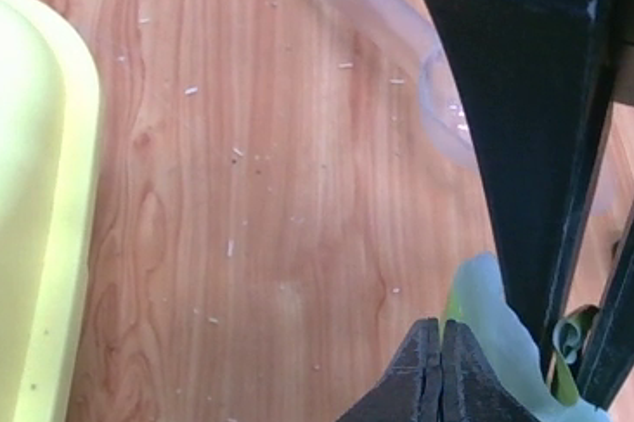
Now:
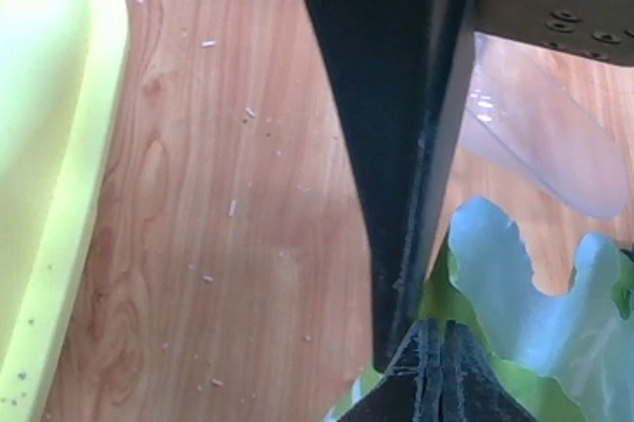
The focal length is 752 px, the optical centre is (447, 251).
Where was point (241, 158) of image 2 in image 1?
[234, 198]
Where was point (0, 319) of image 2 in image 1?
[2, 388]
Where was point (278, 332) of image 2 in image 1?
[286, 365]
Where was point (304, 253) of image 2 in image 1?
[304, 283]
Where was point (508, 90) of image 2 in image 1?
hidden
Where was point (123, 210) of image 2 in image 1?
[126, 264]
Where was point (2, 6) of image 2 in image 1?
out of view
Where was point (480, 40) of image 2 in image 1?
hidden
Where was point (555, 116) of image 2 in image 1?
hidden
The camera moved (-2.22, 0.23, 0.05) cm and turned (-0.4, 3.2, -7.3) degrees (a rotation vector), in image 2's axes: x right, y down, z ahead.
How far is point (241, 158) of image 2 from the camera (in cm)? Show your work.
In image 1: (234, 198)
Lens distortion: small
With the camera's turn undone = (234, 198) rotated by (0.4, -3.2, 7.3) degrees = (197, 162)
Parallax in x = 197 − 241 = -44 px
Pixels from centre = 197 − 447 = -250 px
Depth = (focal length × move right − pixels from centre × move ahead) / parallax = (752 × (-2.22) − (-250) × 0.05) / (-44) = (-1669.44 − (-12.5)) / (-44) = -1656.94 / (-44) = 37.7 cm
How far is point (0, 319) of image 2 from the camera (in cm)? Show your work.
In image 1: (2, 388)
Lens distortion: small
With the camera's turn undone = (2, 388) rotated by (0.4, -3.2, 7.3) degrees = (-70, 325)
Parallax in x = -70 − 0 = -70 px
Pixels from centre = -70 − 447 = -517 px
Depth = (focal length × move right − pixels from centre × move ahead) / parallax = (752 × (-2.22) − (-517) × 0.05) / (-70) = (-1669.44 − (-25.85)) / (-70) = -1643.59 / (-70) = 23.5 cm
